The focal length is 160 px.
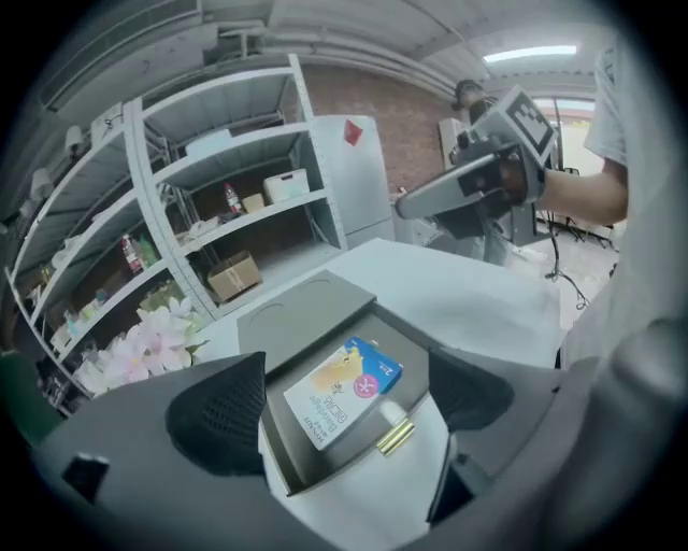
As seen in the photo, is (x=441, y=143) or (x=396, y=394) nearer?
(x=396, y=394)

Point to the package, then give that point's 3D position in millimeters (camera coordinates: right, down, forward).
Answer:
(342, 393), at (-5, 143, 170)

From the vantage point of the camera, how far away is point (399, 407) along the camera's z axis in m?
0.154

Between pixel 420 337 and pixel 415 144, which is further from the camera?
pixel 415 144

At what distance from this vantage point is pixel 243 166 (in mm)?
1027

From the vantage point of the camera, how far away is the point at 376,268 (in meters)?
0.448

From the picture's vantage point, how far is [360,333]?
26.5cm

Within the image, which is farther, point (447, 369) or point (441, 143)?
point (441, 143)

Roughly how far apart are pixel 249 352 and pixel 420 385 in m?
0.252

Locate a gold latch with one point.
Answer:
(395, 436)

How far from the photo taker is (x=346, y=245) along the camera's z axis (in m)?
1.138

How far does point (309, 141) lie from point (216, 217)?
2.454 feet

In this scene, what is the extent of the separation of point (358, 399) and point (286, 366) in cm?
10.9

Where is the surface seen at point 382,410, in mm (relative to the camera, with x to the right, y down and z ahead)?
(41, 159, 155)

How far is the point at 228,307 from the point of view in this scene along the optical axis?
859 mm

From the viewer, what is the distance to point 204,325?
2.599 feet

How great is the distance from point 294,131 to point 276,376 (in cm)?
109.8

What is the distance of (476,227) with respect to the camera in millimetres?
163

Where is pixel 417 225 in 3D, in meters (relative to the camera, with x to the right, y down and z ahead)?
(0.744, -0.515, 1.588)
